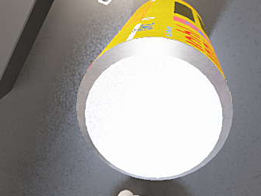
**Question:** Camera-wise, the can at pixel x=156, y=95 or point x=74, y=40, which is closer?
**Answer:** the can at pixel x=156, y=95

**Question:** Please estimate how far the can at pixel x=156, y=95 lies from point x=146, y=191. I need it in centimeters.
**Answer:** 19.6 centimeters

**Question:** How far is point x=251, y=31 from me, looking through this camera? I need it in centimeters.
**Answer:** 22.3 centimeters

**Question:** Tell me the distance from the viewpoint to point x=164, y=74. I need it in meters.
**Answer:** 0.103 meters

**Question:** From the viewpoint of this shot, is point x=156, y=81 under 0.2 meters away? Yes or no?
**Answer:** yes

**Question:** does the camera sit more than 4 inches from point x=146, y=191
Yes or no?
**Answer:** yes

